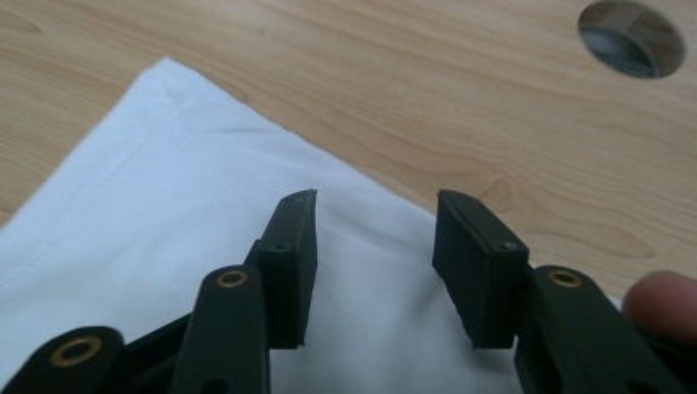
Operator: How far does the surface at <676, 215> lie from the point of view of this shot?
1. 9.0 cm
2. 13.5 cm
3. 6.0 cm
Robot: 2. 13.5 cm
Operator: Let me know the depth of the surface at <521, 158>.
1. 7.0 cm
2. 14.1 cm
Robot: 2. 14.1 cm
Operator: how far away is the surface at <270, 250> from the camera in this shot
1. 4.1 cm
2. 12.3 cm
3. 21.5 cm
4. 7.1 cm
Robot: 4. 7.1 cm
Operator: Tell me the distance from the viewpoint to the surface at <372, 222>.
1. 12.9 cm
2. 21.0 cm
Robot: 1. 12.9 cm
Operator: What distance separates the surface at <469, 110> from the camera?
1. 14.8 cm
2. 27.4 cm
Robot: 1. 14.8 cm
